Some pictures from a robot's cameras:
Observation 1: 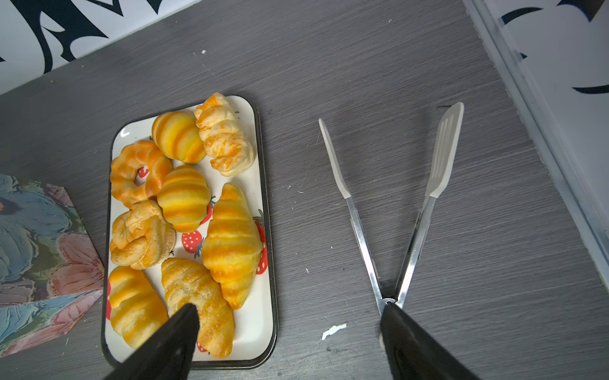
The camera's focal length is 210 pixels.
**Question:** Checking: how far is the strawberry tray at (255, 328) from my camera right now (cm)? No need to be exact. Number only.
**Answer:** 28

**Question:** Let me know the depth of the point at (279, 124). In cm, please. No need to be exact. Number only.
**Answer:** 32

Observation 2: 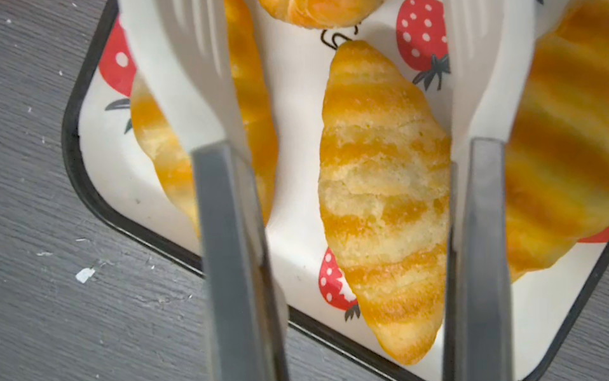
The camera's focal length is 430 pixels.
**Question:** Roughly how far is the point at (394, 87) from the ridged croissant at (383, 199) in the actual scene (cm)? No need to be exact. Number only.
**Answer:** 5

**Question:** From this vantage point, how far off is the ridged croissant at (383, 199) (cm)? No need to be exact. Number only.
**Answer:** 17

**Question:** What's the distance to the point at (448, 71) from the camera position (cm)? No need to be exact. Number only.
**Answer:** 20

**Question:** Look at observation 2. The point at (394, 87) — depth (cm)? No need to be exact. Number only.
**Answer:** 18

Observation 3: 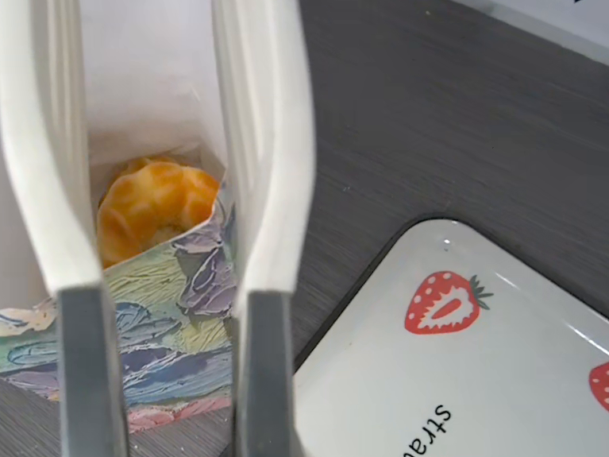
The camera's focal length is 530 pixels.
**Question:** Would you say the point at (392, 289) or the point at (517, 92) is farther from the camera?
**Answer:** point at (517, 92)

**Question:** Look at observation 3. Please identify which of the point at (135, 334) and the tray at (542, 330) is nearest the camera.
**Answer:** point at (135, 334)

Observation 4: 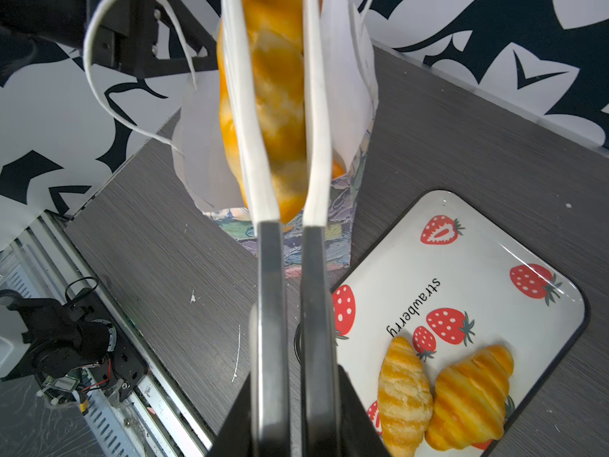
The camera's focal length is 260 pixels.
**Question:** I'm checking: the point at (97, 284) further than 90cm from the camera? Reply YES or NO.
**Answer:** NO

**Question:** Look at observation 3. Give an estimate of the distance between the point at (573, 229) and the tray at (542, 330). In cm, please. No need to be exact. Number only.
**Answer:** 9

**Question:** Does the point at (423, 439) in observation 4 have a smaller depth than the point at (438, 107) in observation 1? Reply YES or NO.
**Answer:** NO

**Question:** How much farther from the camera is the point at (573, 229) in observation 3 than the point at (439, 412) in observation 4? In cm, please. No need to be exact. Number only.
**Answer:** 15

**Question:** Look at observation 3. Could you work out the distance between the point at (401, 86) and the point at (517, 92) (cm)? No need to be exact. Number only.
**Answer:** 10

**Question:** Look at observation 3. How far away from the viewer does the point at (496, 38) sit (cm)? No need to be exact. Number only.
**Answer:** 55

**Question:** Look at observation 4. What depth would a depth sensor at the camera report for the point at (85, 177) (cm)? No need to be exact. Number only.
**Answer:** 56

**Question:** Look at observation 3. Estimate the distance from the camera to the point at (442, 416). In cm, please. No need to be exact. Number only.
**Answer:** 40

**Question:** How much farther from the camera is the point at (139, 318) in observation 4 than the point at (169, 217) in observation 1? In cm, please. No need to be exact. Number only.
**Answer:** 15

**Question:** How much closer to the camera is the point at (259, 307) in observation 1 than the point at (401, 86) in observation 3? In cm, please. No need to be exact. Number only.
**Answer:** 24

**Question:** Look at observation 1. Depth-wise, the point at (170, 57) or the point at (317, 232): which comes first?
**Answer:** point at (317, 232)

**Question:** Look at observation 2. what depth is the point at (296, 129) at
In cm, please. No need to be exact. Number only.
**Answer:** 22

